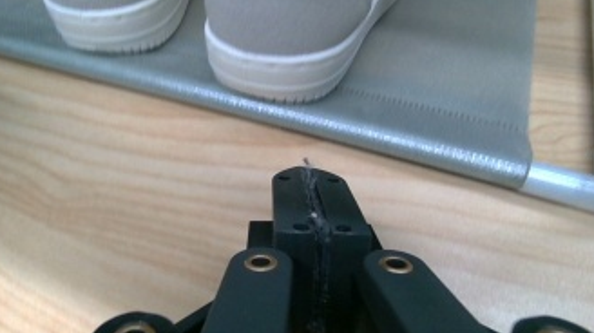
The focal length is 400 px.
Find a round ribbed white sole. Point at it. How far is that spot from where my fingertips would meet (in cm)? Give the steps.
Where the fingertips would meet: pixel (303, 210), depth: about 11.2 cm
Round ribbed white sole: pixel (127, 29), depth: about 17.4 cm
Forward = object depth - fingertip depth = 17.4 - 11.2 = 6.2 cm
Right of the fingertips: about -7.3 cm
Down from the fingertips: about -7.7 cm
Total distance = sqrt(forward^2 + right^2 + down^2) = sqrt(6.2^2 + (-7.3)^2 + (-7.7)^2) = 12.3 cm
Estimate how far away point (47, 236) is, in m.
0.140
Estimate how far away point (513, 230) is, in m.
0.130
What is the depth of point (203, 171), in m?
0.151
